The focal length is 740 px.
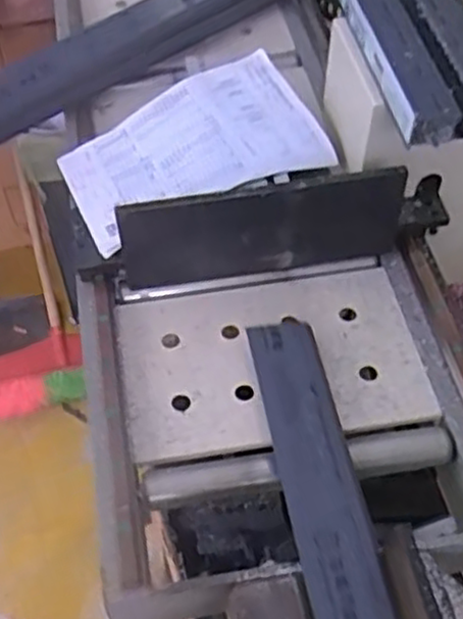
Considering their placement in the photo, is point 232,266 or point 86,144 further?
point 86,144

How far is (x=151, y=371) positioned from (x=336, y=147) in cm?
33.9

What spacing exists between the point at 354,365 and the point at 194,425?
179 millimetres

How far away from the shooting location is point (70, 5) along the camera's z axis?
4.589ft

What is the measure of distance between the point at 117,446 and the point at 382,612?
0.936 ft

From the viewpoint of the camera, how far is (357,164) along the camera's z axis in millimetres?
818

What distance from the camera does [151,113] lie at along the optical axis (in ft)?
3.105

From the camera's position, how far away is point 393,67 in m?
0.764

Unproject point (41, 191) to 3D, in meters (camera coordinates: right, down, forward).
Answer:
(-0.354, -0.216, 1.401)

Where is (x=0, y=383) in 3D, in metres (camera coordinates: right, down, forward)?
(-0.511, 0.164, 1.626)

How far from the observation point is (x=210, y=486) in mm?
698

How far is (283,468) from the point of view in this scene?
67.4 cm

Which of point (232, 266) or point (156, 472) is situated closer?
point (156, 472)

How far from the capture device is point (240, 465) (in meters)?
0.710

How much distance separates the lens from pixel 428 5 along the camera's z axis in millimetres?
807

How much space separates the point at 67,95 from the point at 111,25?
0.125 metres

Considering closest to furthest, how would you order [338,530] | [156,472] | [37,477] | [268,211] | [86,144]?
[338,530] → [156,472] → [268,211] → [86,144] → [37,477]

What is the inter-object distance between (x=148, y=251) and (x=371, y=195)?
243 millimetres

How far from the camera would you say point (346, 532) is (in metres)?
0.612

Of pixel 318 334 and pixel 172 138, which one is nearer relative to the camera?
pixel 318 334

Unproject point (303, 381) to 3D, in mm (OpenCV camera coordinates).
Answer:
(71, 71, 727)

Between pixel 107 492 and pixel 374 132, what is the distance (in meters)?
0.454

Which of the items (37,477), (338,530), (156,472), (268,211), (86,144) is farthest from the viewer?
(37,477)
